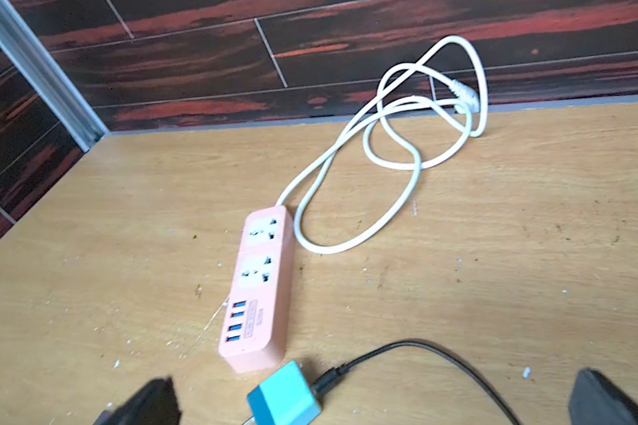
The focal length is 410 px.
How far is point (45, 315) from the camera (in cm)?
48.8
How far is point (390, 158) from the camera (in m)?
0.519
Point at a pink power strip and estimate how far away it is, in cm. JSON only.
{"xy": [252, 345], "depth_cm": 35.2}
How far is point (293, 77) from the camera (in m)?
0.611
